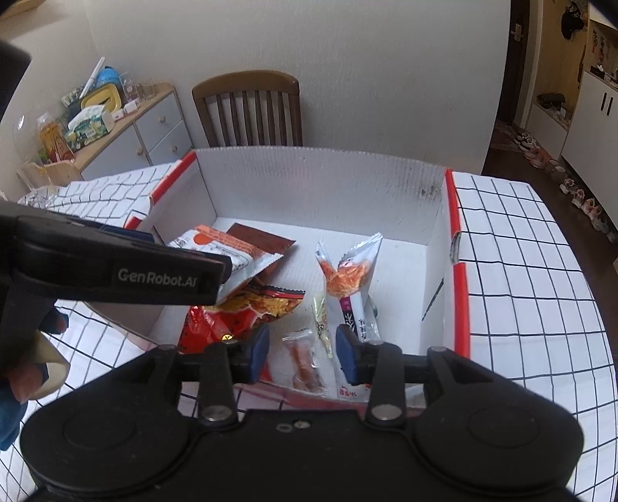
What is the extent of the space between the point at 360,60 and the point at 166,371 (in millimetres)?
1048

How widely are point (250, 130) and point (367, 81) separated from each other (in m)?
0.486

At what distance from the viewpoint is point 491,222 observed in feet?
1.052

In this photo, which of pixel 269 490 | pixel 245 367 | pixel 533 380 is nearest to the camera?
pixel 269 490

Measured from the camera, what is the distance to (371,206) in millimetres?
290

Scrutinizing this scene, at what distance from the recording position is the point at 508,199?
348mm

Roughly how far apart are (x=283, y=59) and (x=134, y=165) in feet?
2.028

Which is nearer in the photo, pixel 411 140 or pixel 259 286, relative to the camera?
pixel 259 286

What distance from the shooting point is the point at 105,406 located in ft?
0.162

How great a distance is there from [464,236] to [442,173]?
0.117 metres

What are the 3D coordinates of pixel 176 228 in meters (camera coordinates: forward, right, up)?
(0.291, -0.138, 0.039)

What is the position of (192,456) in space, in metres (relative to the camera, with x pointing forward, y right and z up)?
(0.042, -0.021, -0.036)

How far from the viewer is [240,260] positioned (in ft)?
0.687

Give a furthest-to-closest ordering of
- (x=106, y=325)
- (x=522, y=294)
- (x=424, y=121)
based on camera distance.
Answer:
(x=424, y=121), (x=106, y=325), (x=522, y=294)

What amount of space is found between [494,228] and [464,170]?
0.942 metres

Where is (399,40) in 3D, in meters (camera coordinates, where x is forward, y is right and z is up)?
(0.705, 0.321, 0.745)

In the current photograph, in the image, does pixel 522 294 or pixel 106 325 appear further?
pixel 106 325

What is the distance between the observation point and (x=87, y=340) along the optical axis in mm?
268

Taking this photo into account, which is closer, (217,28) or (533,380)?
(533,380)

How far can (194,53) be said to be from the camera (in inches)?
31.39

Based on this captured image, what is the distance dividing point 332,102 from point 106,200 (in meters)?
0.831

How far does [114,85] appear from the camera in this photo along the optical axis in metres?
0.727

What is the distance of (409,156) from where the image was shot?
1.067m
